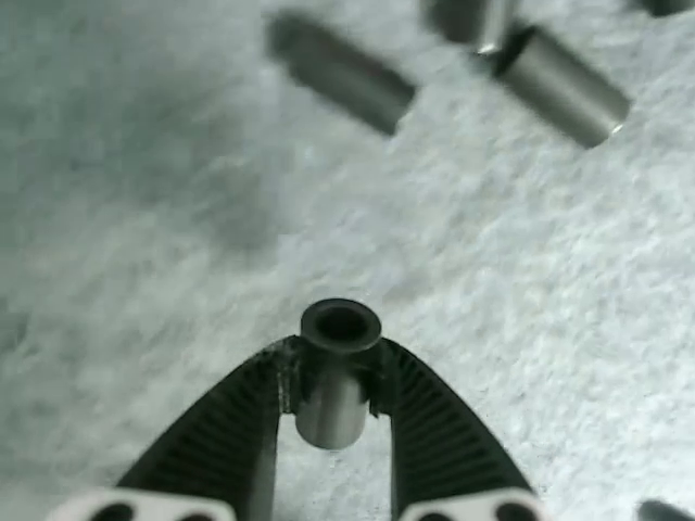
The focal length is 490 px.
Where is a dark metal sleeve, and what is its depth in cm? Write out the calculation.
Location: (539, 70)
Edge pixels: (509, 46), (616, 131)
Size in pixels = √((616 − 509)² + (131 − 46)²) = 137 px
Real size ≈ 3.7 cm
Distance from the camera = focal length × real size ÷ size in pixels = 490 × 3.7 ÷ 137 = 13.2 cm
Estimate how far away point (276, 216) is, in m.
0.160
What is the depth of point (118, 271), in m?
0.169
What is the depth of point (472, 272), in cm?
16.6
